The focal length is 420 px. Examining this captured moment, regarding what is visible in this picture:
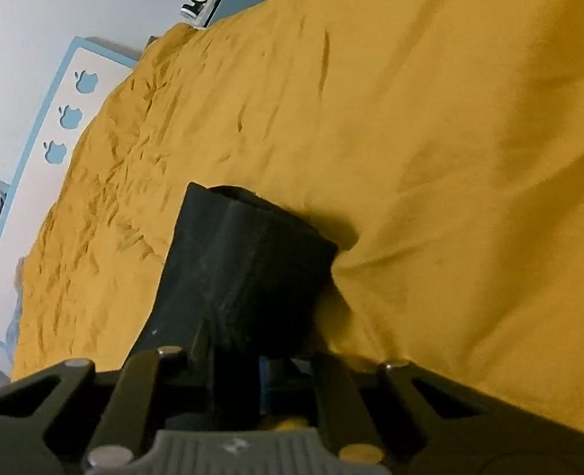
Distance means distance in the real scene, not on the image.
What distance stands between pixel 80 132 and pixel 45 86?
286 mm

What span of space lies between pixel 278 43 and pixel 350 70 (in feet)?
0.396

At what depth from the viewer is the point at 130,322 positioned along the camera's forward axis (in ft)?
1.153

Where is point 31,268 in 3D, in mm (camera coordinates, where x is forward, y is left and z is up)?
(1412, 989, -122)

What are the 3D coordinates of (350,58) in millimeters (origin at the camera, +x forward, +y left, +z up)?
(167, -26, 74)

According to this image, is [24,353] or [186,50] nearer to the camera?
[186,50]

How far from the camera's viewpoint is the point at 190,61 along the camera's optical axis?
0.796 m

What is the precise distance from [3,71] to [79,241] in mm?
1030

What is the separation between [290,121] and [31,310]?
1457mm

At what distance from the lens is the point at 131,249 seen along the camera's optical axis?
457 millimetres

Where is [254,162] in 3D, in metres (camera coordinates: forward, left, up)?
(0.231, 0.020, 0.041)

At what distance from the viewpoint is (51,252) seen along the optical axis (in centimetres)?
133.1

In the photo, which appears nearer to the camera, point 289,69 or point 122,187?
point 289,69

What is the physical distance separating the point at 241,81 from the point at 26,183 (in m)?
1.763

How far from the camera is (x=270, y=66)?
25.8cm

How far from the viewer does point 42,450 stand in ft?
0.165

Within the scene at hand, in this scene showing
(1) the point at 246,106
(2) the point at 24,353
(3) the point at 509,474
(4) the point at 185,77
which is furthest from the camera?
(2) the point at 24,353

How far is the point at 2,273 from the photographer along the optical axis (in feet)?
5.574

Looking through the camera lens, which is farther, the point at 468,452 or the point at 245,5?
the point at 245,5

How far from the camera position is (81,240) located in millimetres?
1180

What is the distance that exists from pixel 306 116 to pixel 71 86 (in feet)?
5.896

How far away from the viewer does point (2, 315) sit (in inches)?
68.60

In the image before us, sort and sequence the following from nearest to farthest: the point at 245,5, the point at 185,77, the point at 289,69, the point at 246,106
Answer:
the point at 289,69
the point at 246,106
the point at 185,77
the point at 245,5
